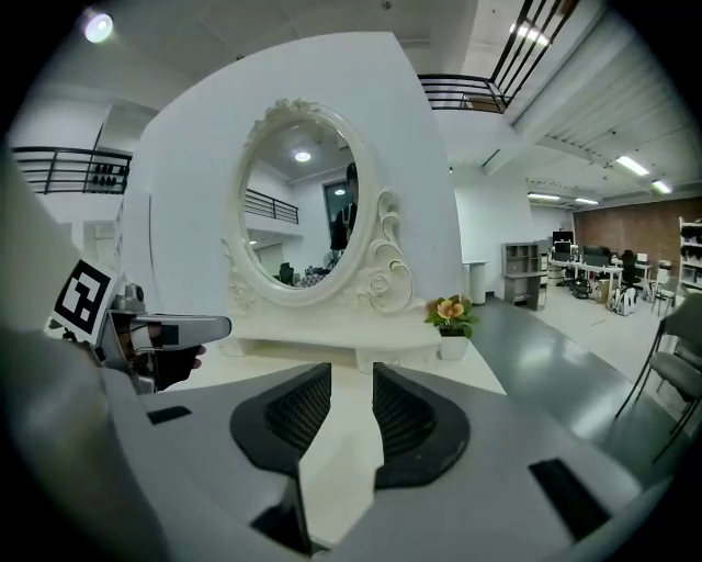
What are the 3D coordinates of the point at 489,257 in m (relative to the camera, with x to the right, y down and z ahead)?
(2.623, -0.458, 2.632)

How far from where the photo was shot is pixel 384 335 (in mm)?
335

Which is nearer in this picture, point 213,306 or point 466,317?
point 466,317

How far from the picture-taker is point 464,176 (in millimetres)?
2505

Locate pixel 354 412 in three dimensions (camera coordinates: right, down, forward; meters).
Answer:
(0.004, 0.231, 0.248)

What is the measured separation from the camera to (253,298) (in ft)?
1.72

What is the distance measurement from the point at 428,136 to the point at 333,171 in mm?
288

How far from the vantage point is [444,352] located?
1.091 ft

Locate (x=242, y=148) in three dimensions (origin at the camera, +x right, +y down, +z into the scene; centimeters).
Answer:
(-38.5, -46.6, 42.7)

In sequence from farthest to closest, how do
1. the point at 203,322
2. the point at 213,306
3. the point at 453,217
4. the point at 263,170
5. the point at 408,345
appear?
the point at 213,306 → the point at 263,170 → the point at 453,217 → the point at 408,345 → the point at 203,322

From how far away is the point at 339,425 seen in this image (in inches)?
8.76

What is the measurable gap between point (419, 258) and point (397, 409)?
0.40m

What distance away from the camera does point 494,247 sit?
2574mm

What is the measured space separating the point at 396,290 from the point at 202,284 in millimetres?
799

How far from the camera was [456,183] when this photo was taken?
2576 millimetres

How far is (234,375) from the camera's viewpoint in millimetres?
361

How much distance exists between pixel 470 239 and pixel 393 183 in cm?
314.8

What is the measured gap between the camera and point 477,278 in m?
2.52

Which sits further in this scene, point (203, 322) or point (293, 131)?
point (293, 131)

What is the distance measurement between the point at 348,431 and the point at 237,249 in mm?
607

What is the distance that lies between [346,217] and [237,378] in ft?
1.72

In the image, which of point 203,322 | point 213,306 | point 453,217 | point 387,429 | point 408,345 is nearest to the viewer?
point 387,429

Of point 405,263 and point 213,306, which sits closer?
point 405,263
